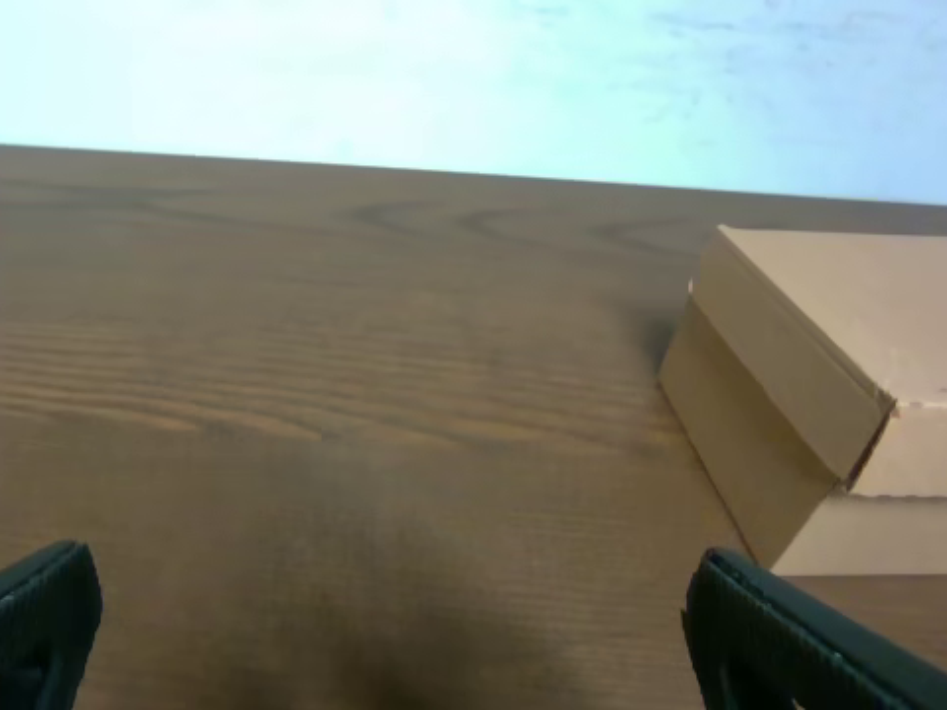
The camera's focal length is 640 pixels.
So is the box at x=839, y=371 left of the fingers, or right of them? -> Right.
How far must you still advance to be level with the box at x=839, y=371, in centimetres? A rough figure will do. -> 13cm.
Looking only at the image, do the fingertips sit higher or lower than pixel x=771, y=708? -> Higher.
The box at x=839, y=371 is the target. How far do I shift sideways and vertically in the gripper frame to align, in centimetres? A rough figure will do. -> Right by 16cm, down by 3cm.
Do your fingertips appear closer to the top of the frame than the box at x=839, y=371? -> No.
